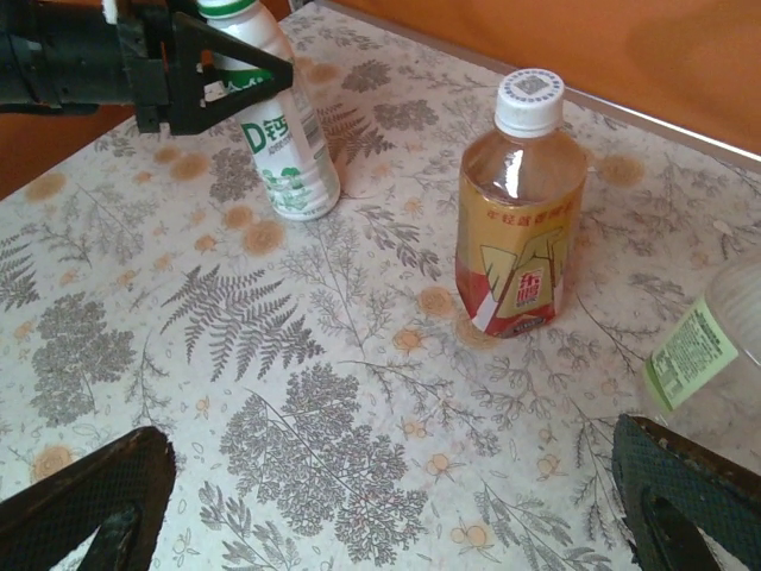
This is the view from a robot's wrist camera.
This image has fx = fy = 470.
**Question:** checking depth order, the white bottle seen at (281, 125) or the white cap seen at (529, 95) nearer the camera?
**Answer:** white cap

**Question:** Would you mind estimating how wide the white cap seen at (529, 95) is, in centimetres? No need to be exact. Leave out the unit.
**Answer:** 3

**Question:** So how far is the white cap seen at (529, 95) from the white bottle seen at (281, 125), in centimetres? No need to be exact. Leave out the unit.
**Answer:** 20

